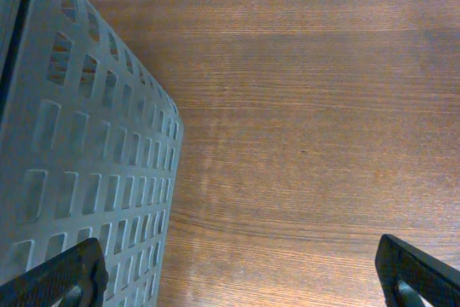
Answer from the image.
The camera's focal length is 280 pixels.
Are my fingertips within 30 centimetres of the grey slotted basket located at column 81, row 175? yep
